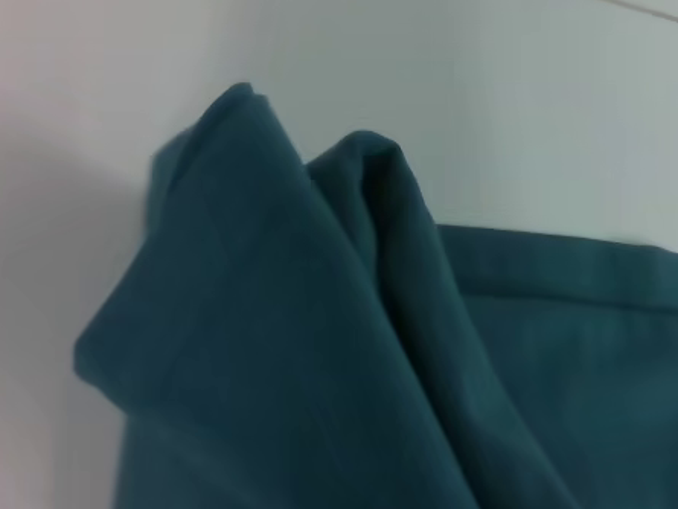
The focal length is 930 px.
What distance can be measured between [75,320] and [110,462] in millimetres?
44

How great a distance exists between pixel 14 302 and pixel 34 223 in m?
0.026

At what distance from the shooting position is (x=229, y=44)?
0.345 meters

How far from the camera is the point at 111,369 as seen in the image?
0.945 feet

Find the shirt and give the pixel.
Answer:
(367, 407)

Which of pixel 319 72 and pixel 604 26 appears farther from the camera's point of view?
pixel 604 26

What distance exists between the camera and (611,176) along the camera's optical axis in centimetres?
43.4

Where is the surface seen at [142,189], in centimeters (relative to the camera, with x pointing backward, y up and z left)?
(-31.0, 2.1, 6.4)

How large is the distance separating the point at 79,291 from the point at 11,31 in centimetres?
8.8

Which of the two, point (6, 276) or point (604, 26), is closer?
point (6, 276)

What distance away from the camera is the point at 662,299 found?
0.422 m

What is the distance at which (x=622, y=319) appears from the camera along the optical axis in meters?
0.406

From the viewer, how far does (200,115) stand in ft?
1.081

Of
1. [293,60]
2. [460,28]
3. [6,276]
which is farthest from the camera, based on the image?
[460,28]

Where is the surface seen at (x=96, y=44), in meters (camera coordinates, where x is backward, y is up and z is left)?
(-0.318, 0.070, 0.081)

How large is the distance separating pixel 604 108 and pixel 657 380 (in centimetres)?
13.4

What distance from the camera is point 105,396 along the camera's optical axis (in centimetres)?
28.6

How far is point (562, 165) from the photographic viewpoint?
0.419m
